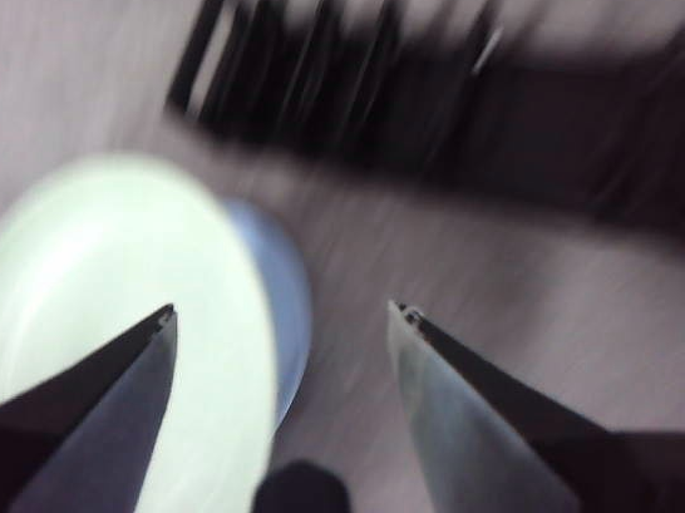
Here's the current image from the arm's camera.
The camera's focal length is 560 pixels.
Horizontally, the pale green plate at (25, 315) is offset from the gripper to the left.
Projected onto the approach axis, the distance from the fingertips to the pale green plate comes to 14.2 cm.
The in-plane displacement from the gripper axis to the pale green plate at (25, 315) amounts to 13.9 cm to the left and 8.6 cm down.
